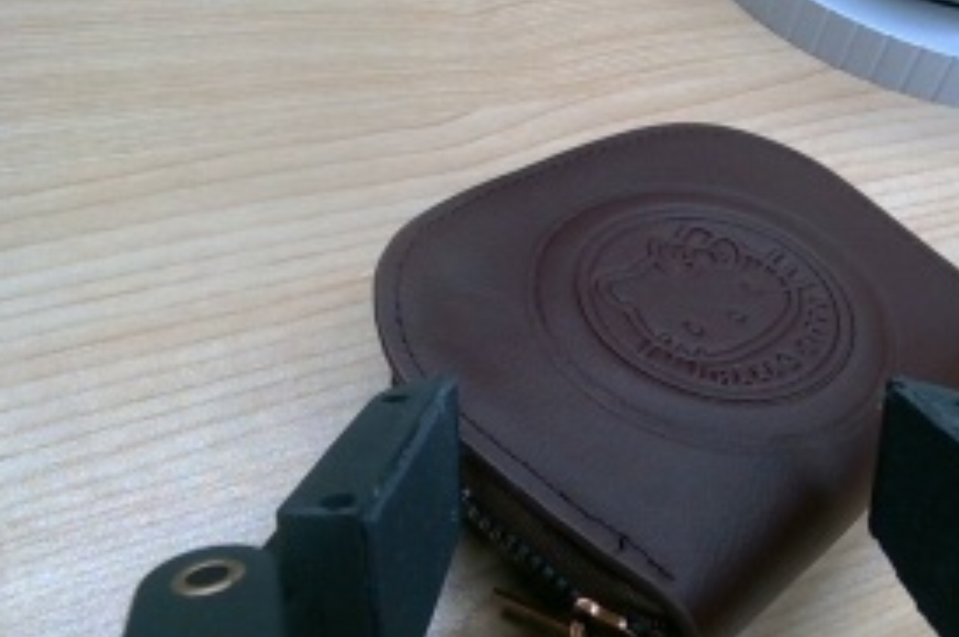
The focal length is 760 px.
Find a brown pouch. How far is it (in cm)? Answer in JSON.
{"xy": [670, 299], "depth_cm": 13.1}
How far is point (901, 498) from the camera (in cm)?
9.1
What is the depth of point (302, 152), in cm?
18.3
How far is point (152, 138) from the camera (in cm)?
17.8
